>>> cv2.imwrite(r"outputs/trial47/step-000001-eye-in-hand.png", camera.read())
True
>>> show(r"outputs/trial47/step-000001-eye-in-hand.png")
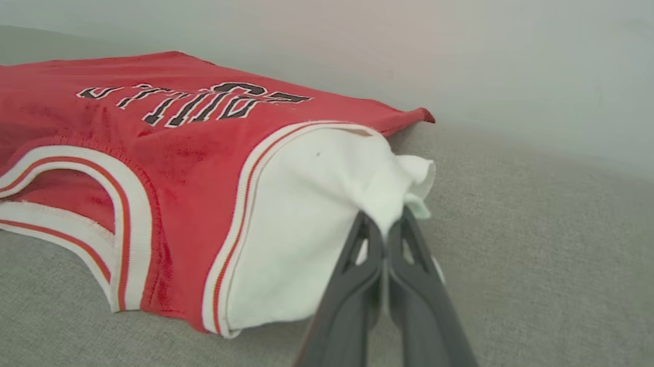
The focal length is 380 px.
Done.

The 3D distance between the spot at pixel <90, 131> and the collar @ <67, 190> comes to four centimetres.
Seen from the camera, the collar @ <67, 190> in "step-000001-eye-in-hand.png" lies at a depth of twenty-seven centimetres.
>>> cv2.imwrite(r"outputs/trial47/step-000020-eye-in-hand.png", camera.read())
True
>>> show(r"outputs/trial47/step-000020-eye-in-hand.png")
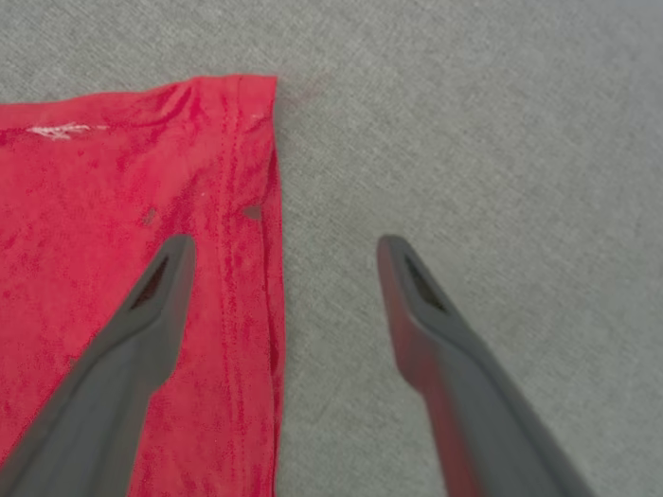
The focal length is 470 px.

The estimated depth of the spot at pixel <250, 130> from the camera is seventeen centimetres.
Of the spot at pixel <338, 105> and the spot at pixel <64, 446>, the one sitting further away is the spot at pixel <338, 105>.
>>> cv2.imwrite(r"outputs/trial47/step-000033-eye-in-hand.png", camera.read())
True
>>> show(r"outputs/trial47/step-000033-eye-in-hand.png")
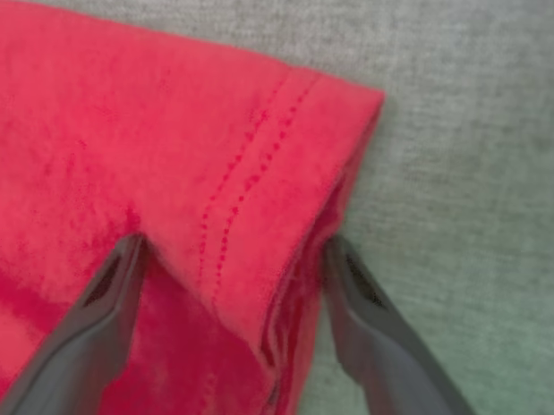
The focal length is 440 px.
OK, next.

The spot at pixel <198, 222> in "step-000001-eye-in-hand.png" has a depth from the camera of twenty-one centimetres.
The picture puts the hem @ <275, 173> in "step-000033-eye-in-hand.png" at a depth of nine centimetres.
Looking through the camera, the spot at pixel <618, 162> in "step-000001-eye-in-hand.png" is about forty-five centimetres away.
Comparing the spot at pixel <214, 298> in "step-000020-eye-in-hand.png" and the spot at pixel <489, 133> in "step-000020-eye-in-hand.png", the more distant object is the spot at pixel <489, 133> in "step-000020-eye-in-hand.png".
